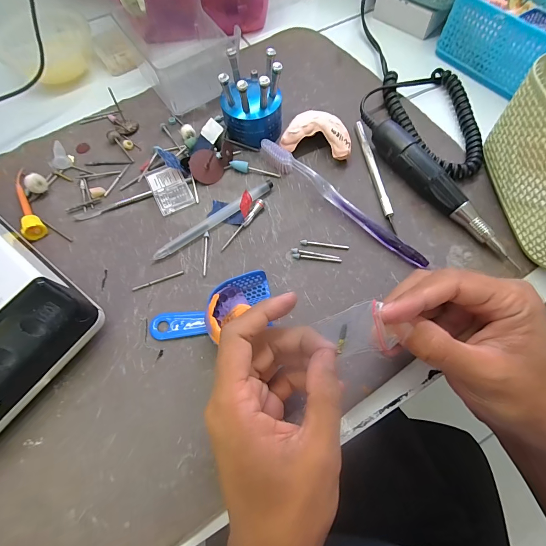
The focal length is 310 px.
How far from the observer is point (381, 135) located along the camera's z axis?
0.959 feet

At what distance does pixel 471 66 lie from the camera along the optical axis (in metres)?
0.34

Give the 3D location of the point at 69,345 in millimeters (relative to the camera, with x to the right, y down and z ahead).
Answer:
(-139, 49, 209)

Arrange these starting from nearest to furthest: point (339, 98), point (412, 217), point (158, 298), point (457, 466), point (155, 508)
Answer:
1. point (155, 508)
2. point (158, 298)
3. point (412, 217)
4. point (339, 98)
5. point (457, 466)

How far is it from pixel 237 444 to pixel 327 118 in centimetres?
28.2

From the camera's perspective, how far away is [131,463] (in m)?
0.21

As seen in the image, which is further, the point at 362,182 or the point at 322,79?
the point at 322,79

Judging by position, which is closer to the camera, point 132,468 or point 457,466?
point 132,468

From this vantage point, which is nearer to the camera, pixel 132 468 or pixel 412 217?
pixel 132 468

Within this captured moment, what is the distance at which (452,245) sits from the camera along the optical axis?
0.886 feet

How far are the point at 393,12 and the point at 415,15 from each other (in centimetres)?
2.9

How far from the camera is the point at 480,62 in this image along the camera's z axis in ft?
1.10

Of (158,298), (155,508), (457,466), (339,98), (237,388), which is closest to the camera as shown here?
(237,388)

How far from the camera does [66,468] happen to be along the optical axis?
0.21 meters

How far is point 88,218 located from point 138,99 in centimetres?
15.8

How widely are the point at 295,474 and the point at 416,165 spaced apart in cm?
25.8

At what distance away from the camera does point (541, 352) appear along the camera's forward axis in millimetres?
165

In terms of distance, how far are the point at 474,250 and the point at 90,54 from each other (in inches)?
18.24

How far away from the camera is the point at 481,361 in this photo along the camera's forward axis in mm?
163

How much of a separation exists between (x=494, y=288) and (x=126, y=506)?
0.26 meters

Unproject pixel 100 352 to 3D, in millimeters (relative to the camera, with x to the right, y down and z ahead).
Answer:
(-135, 62, 240)

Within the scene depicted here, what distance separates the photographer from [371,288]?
0.838 ft

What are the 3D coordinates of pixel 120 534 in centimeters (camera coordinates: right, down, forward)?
(-9.6, 16.4, 19.3)
